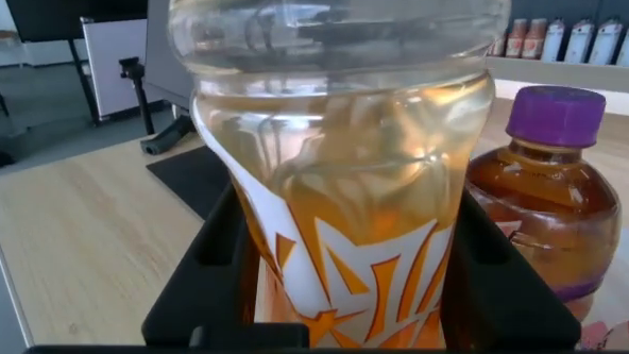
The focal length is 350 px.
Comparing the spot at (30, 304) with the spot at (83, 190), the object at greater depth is the spot at (83, 190).
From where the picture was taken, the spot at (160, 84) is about 58.7 centimeters away.
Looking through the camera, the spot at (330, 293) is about 7.9 centimeters away.
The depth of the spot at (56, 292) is 35.3 centimeters.
